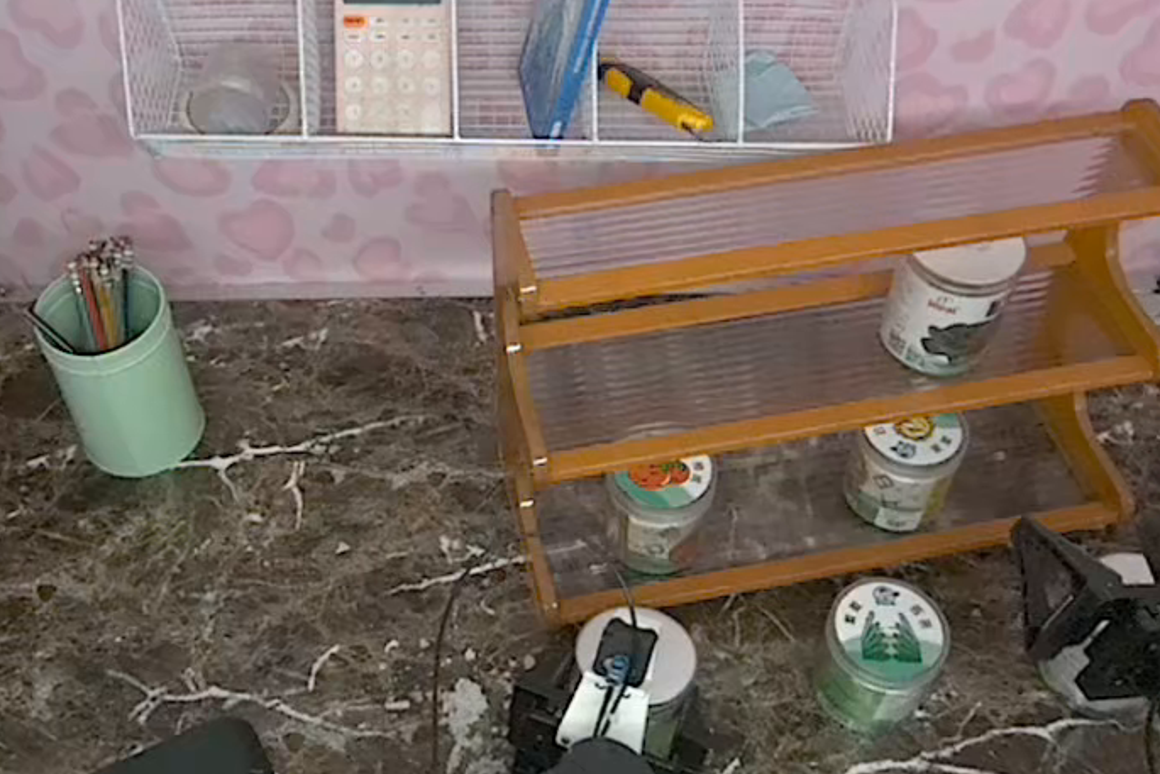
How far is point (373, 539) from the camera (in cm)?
105.9
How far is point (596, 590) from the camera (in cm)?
102.6
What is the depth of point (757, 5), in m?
1.010
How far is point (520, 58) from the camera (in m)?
1.018
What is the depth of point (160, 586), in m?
1.029
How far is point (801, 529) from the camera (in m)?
1.061
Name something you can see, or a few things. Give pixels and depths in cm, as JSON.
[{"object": "yellow black utility knife", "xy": [646, 95], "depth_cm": 97.2}, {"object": "blue book", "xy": [568, 16], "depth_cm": 89.6}, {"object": "clear tape roll in basket", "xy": [246, 100], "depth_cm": 96.0}, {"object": "coloured pencils in cup", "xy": [100, 275], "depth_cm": 100.2}, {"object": "mint green pencil cup", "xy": [132, 409], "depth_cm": 103.5}, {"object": "white orange calculator", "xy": [393, 19], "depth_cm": 95.3}]
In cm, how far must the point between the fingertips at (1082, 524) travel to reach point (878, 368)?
25.0
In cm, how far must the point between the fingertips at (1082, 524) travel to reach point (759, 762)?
30.2
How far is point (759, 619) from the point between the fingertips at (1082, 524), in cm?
30.5
